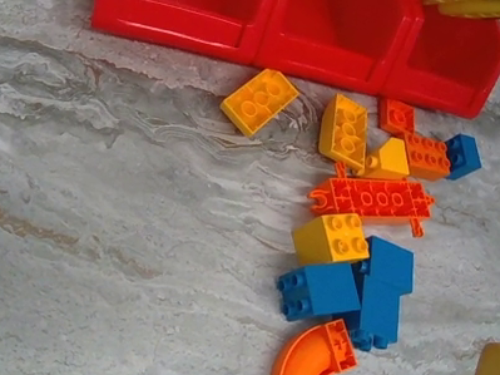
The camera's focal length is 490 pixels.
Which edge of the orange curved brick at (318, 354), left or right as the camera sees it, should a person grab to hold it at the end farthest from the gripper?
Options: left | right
right

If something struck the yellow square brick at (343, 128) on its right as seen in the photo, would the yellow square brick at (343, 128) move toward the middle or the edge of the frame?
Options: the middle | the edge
the middle

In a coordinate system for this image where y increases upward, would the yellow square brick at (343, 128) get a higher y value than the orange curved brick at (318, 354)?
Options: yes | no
yes

